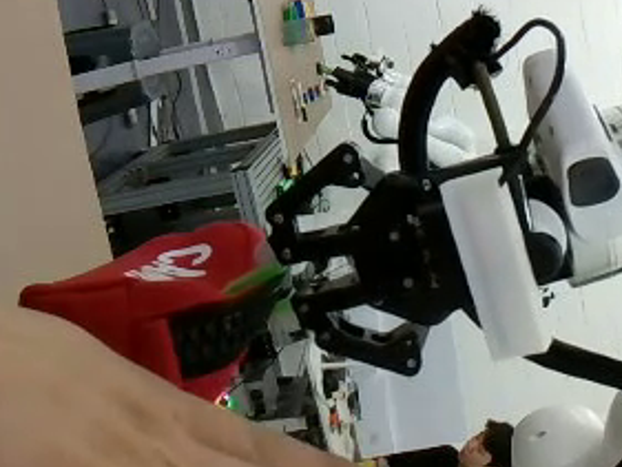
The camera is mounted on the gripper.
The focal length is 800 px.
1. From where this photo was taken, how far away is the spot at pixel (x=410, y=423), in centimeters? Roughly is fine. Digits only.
254
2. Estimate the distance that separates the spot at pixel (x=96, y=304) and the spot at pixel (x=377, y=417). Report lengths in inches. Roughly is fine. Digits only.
90
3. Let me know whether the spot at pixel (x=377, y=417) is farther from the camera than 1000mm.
yes
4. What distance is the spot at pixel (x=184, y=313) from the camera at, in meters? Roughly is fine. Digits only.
0.34
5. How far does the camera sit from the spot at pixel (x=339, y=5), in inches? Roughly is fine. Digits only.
162
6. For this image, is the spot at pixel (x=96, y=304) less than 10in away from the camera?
no
